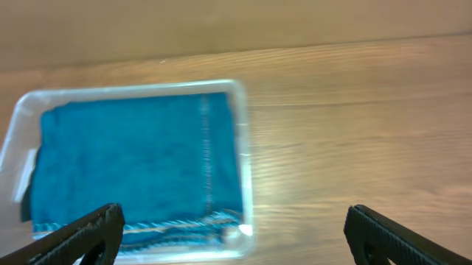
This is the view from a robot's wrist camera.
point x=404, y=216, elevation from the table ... 0.000m
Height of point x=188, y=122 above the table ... 0.128m
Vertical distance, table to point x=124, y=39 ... 0.060m
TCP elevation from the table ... 0.384m
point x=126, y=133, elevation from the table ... 0.132m
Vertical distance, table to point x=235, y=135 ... 0.124m
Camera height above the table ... 0.485m
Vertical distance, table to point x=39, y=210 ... 0.122m
